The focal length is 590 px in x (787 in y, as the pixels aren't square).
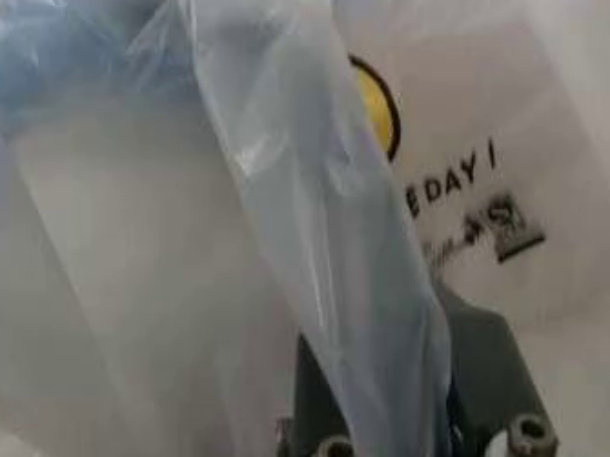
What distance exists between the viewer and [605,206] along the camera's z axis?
1.306 ft

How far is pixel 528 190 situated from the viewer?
0.40 metres

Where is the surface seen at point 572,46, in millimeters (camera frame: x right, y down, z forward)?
(167, -84, 371)

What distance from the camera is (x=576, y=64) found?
37.3cm

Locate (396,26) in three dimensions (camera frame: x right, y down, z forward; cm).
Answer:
(5.7, -9.3, 37.4)

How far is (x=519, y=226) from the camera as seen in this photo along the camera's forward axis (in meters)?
0.41

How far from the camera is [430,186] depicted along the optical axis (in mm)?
417

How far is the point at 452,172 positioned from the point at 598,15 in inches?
4.44

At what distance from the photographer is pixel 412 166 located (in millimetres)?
413

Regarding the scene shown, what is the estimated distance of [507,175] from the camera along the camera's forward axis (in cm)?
40.0

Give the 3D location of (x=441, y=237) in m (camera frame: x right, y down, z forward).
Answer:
(0.101, 0.006, 0.434)

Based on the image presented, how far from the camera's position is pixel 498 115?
0.39 metres

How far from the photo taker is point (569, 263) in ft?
1.37
